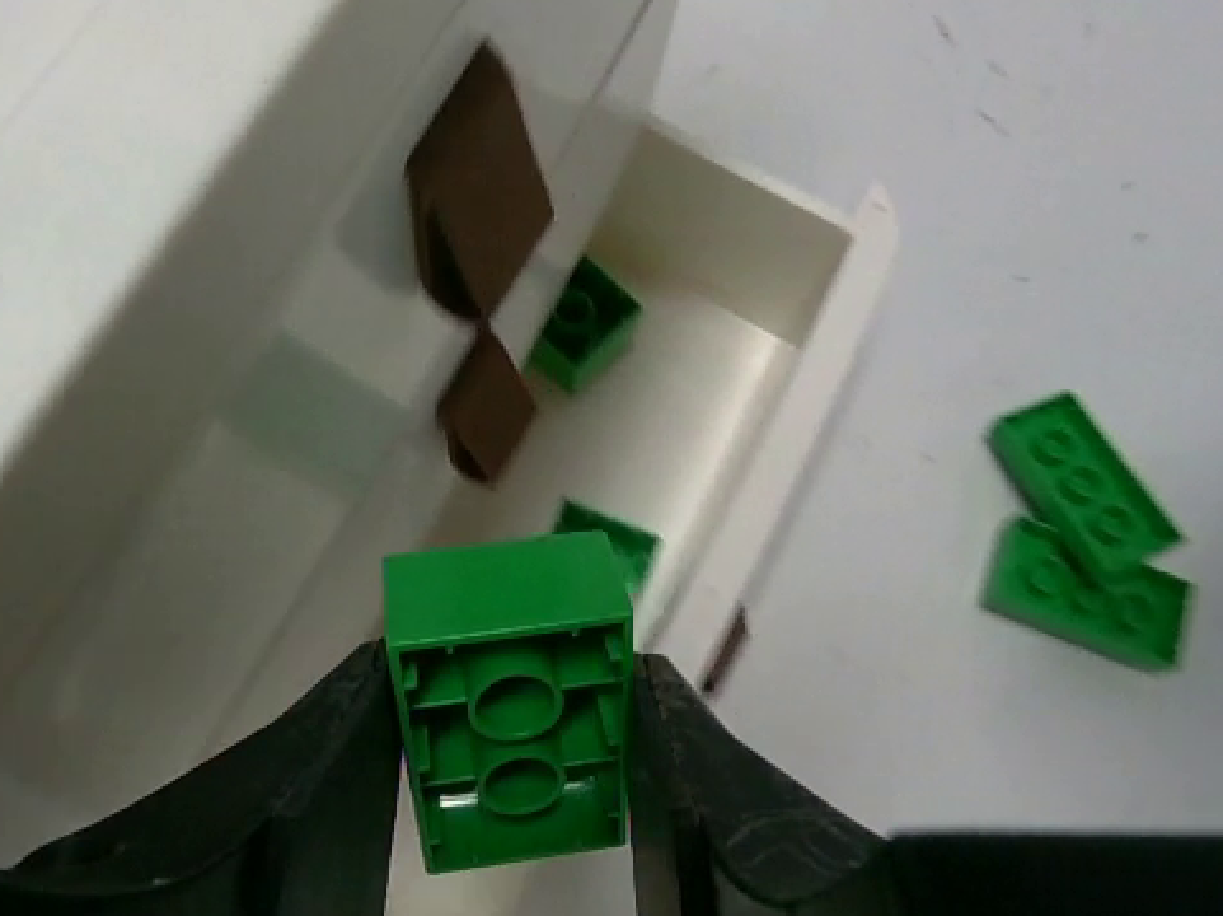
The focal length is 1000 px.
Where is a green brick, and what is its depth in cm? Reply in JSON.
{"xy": [1066, 469], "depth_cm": 33.0}
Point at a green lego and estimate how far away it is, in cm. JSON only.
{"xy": [507, 634], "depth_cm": 13.2}
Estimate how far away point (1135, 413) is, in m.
0.35
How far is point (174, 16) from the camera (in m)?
0.08
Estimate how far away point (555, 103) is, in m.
0.17
